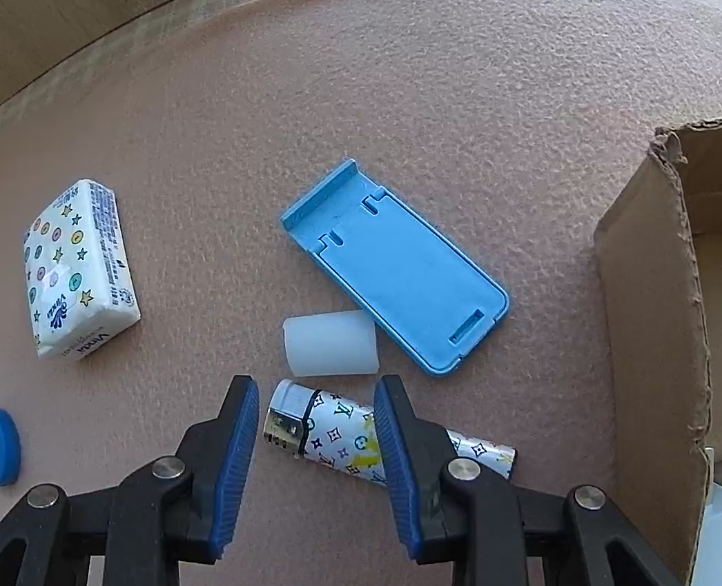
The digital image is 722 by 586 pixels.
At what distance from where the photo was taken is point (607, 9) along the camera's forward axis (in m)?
0.145

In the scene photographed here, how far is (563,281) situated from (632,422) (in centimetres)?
5.2

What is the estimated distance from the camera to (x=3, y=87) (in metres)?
0.251

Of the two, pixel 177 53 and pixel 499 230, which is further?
pixel 177 53

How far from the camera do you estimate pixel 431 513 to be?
0.072 metres

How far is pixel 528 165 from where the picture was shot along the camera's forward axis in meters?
0.141

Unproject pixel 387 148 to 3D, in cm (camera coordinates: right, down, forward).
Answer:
(1.1, -5.5, 15.6)

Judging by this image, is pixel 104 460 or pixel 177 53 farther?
pixel 177 53

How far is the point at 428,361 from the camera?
5.02 inches

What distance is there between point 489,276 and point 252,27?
177 mm

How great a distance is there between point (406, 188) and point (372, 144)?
0.024 metres

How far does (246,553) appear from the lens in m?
0.135

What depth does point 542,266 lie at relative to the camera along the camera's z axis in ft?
0.438

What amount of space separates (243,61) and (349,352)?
156 millimetres

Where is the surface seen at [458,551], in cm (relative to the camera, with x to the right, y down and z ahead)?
(1.9, 4.8, 6.7)

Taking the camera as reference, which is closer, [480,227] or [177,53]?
[480,227]

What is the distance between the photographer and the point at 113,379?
165mm

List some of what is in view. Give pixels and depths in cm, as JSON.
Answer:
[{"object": "pink felt mat", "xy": [450, 89], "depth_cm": 15.5}, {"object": "patterned cylindrical lighter", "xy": [343, 431], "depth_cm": 12.9}, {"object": "brown cardboard box", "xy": [651, 323], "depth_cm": 8.4}]
